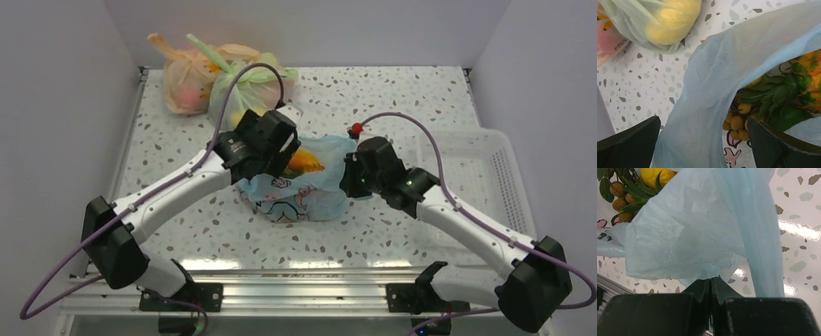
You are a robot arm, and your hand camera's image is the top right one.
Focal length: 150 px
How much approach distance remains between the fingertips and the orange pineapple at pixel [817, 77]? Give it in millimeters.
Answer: approximately 56 mm
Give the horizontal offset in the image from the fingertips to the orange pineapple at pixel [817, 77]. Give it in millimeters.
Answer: 139 mm to the right
